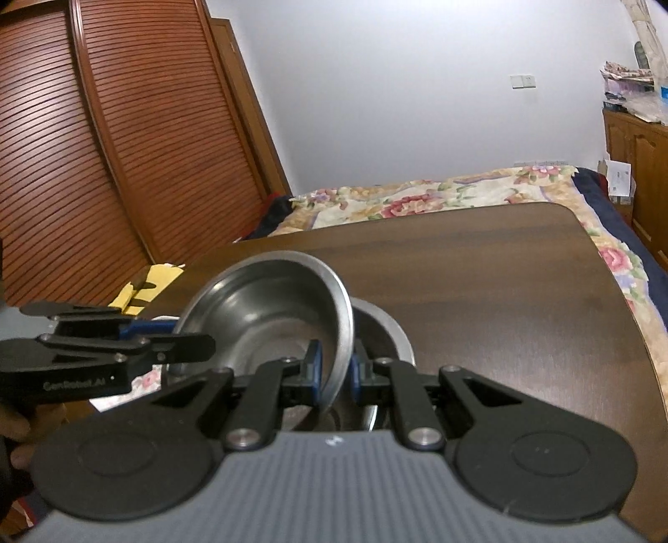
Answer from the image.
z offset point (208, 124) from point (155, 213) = 0.202 m.
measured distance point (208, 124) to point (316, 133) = 1.133 m.
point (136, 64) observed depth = 0.753 m.
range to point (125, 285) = 0.758 m.
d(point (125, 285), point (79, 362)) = 0.818 m.
